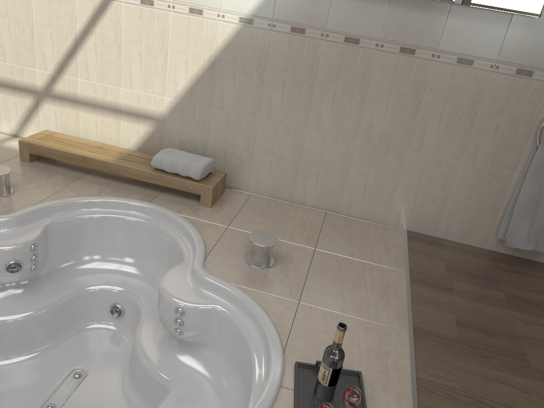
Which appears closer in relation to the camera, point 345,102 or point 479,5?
point 479,5

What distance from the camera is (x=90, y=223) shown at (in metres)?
2.64

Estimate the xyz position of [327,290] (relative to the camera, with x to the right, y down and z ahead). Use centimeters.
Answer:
(26, 41, 223)

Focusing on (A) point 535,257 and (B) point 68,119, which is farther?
(B) point 68,119

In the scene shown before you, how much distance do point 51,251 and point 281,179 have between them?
55.0 inches

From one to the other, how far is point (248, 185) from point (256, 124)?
41 cm

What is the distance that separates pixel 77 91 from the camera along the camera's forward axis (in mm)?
3081

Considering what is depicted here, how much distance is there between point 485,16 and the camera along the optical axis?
239 cm

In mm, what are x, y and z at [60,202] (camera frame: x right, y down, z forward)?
(-1147, -7, 2553)

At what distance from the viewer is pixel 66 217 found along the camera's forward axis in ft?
8.40

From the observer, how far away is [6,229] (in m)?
2.35

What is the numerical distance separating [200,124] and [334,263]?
124 centimetres

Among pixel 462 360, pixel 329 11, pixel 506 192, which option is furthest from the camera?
pixel 506 192

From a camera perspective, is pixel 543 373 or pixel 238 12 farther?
pixel 238 12

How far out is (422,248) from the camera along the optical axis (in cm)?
276

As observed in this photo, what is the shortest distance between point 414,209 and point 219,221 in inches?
46.7

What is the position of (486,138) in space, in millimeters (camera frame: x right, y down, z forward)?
(1191, -364, 2617)

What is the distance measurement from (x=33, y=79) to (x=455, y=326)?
2.95 metres

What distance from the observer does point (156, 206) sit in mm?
2671

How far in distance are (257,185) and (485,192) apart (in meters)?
1.37

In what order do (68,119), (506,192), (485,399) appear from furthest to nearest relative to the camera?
(68,119) > (506,192) > (485,399)

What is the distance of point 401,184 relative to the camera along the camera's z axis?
2830mm

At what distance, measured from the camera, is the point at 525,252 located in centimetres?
282
